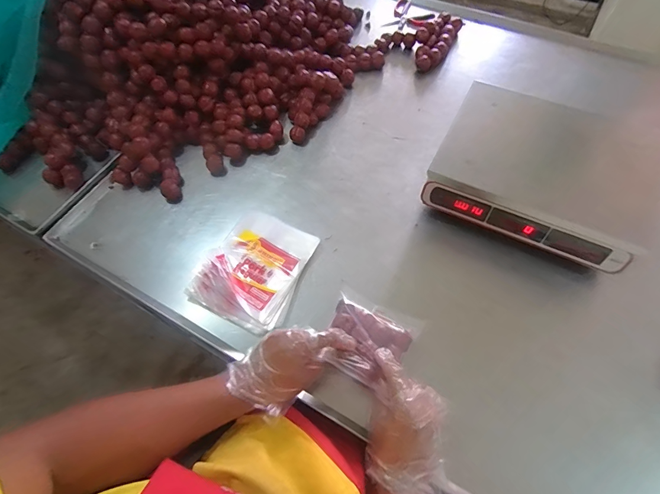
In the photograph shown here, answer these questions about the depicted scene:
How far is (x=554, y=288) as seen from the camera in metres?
0.677

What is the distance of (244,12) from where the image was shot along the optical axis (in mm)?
850

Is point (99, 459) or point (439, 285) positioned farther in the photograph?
point (439, 285)

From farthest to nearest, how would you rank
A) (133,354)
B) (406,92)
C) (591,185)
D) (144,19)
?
(133,354) → (406,92) → (144,19) → (591,185)

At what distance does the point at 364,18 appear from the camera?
103.9cm

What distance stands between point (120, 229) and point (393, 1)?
91.7 cm

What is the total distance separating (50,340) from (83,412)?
1.202 m

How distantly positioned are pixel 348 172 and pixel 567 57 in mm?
658

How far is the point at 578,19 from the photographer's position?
7.134ft

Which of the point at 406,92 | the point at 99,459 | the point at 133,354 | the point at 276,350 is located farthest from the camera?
the point at 133,354

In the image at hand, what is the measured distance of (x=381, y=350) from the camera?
0.566 metres

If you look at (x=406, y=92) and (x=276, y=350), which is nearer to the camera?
(x=276, y=350)

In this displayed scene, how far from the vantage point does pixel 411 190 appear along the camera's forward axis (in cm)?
75.7

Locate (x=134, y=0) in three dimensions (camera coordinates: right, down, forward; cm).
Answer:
(-39.3, -49.6, 77.1)

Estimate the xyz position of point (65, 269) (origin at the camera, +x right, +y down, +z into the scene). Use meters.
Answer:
(-1.062, 0.091, 1.539)

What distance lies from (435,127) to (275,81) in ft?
1.215

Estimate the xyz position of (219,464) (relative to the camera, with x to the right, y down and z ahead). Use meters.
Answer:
(-0.132, 0.261, 0.460)

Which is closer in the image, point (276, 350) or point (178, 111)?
point (276, 350)

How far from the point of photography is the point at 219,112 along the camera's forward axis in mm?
798

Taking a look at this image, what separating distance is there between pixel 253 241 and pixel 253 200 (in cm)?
9.5

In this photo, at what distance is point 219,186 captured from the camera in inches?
31.02

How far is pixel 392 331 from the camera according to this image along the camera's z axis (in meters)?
0.605

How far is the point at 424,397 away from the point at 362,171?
0.455 m
